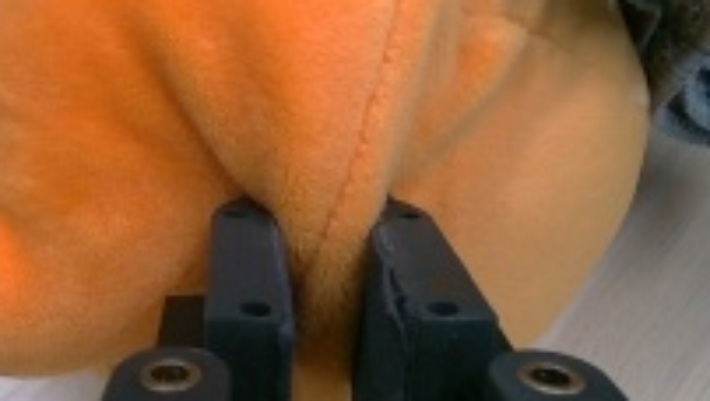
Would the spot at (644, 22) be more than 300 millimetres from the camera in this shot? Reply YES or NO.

NO

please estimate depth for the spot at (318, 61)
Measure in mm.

91 millimetres

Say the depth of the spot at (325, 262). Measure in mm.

99 millimetres

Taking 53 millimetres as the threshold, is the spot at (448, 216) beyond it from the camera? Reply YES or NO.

YES

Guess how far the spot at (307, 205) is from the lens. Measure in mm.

96 millimetres

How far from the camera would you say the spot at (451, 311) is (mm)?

80 millimetres

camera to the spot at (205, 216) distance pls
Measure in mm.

106 millimetres

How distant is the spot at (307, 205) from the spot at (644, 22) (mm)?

97 millimetres

